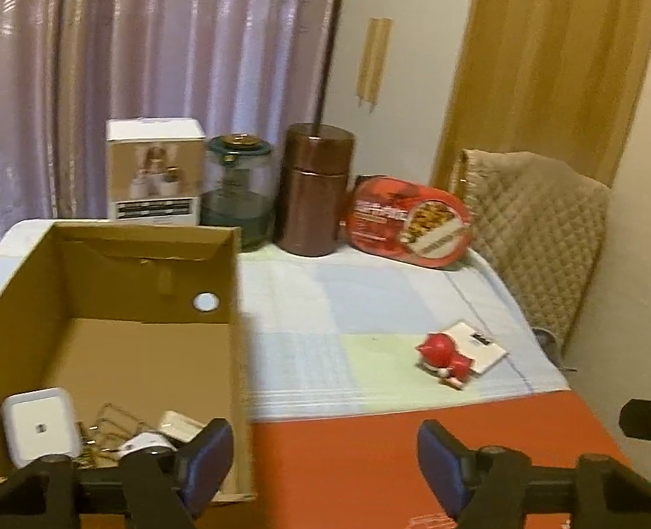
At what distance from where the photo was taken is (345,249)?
2.608ft

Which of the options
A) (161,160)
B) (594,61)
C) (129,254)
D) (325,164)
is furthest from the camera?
(594,61)

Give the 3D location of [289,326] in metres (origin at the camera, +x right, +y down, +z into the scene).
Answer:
(-0.044, 0.076, 0.582)

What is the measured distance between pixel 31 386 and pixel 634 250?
3.798 feet

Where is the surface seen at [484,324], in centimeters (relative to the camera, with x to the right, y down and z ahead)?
(23.1, 8.4, 65.7)

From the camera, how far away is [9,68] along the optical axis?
120.1cm

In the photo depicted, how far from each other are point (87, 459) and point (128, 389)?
0.105m

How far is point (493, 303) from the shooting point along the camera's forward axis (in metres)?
0.715

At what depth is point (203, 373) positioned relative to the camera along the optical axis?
1.577 feet

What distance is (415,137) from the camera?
3.084ft

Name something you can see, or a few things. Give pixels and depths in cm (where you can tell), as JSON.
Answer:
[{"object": "brown canister", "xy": [316, 196], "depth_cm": 71.7}, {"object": "quilted chair", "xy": [535, 228], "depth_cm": 90.9}, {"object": "open cardboard box", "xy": [238, 355]}, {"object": "green-lidded glass jar", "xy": [238, 192]}, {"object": "red oval tin", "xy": [408, 221], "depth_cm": 76.7}, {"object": "white carton", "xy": [157, 176], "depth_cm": 61.8}]

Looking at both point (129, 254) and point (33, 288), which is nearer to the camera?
point (33, 288)

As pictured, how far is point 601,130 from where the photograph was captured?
914 millimetres

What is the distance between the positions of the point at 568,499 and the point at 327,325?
1.713ft

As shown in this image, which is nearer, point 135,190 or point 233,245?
point 233,245

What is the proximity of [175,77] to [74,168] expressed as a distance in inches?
17.35

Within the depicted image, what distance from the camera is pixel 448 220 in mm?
756

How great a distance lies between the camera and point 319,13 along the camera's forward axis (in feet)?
4.594
